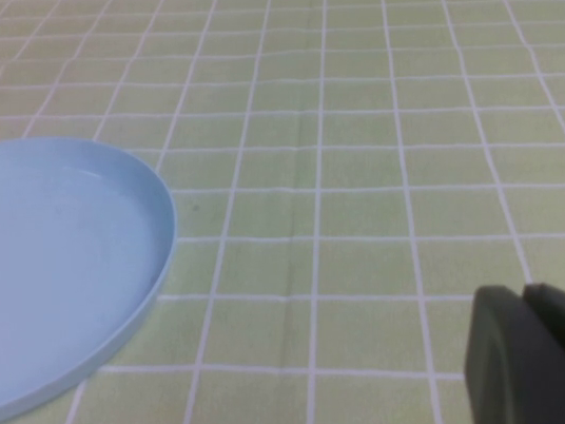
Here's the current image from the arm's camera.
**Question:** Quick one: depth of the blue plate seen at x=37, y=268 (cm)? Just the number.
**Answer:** 32.6

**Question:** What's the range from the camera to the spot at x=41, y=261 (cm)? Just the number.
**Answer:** 33.0

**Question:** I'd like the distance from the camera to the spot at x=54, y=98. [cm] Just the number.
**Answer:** 45.6

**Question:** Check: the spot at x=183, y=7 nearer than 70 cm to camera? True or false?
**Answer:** True

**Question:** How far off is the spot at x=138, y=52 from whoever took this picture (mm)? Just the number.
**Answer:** 505

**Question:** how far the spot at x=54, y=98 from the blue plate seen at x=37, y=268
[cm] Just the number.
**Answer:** 17.4

